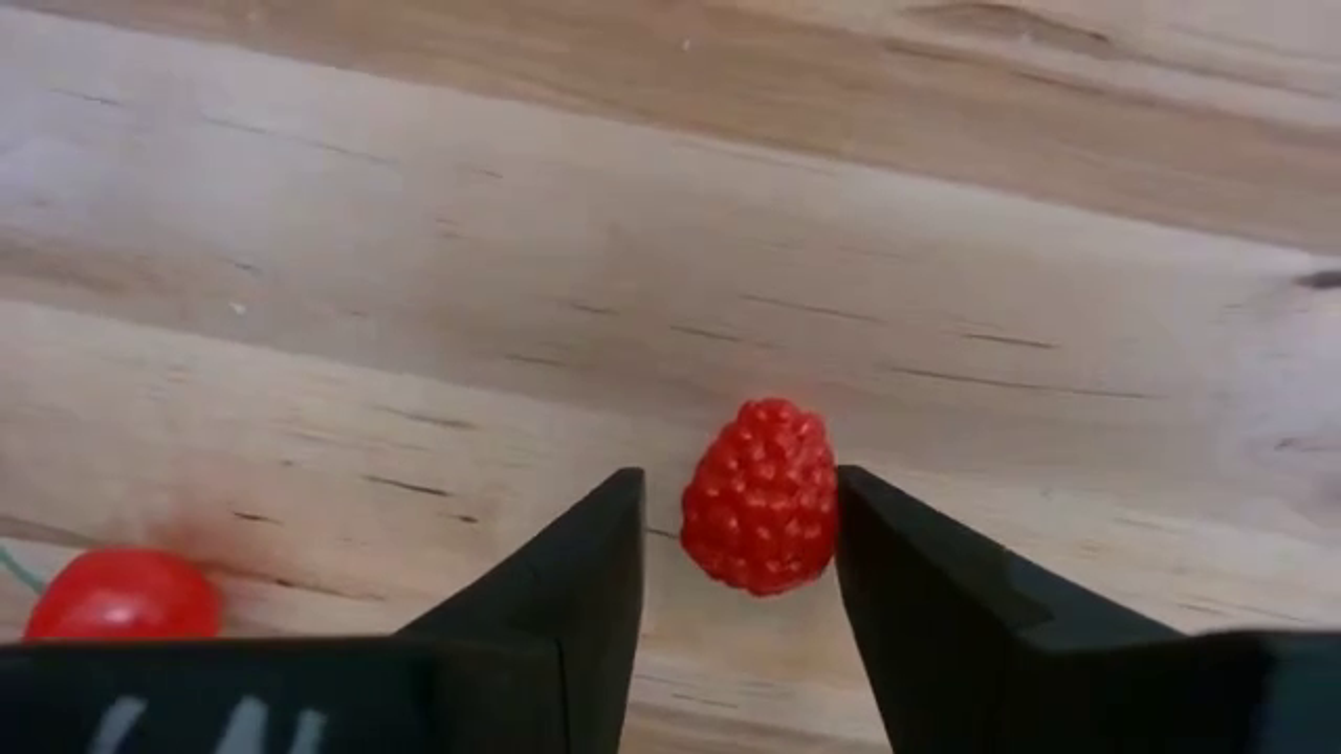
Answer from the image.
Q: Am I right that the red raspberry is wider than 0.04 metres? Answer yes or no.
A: No.
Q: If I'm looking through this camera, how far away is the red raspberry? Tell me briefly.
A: Measured from the camera, the red raspberry is 0.094 metres away.
